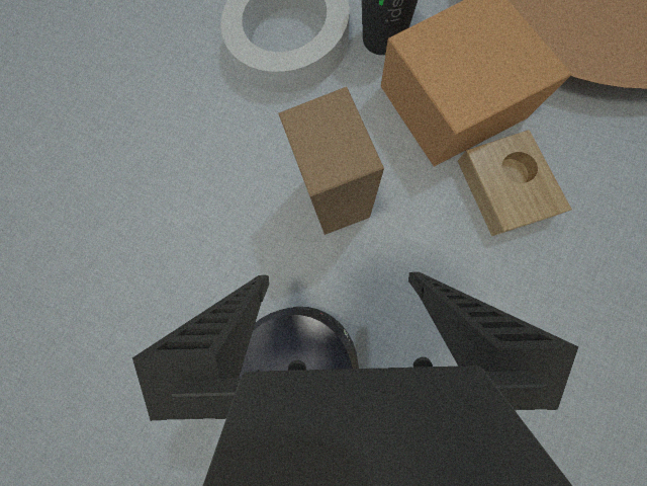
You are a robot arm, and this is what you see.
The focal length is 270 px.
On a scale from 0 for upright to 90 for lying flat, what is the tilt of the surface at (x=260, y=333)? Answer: 89 degrees
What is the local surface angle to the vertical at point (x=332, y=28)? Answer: 90 degrees
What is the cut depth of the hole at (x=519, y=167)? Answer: 1.1 centimeters
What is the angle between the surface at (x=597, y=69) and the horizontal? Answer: 20 degrees
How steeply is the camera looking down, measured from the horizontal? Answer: 78 degrees
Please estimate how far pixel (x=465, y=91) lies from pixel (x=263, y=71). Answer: 16.0 centimeters
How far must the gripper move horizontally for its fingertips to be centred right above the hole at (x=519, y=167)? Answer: 15.8 centimeters
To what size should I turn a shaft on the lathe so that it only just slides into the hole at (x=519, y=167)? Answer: 2.5 centimeters
